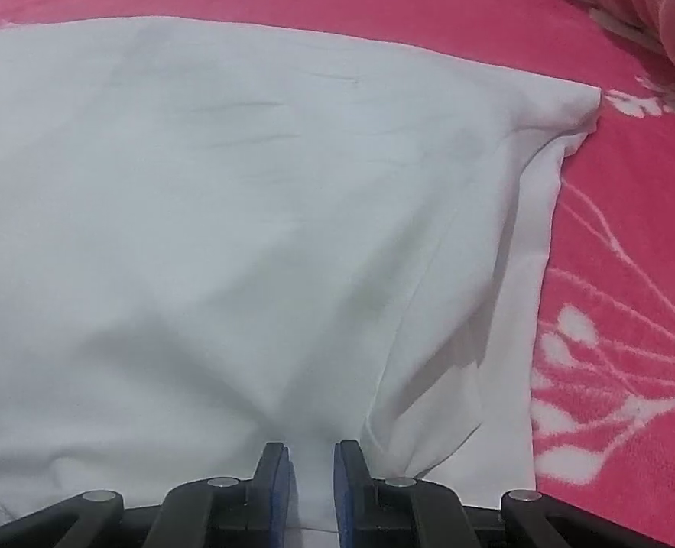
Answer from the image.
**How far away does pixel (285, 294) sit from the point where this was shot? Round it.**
Its depth is about 16 cm.

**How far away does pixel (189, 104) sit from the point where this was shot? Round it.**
24 cm from the camera.

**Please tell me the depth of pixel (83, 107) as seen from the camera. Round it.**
Approximately 25 cm.

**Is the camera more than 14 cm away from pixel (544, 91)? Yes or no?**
yes

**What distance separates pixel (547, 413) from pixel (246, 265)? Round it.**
approx 10 cm

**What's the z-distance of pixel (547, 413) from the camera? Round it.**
About 16 cm.

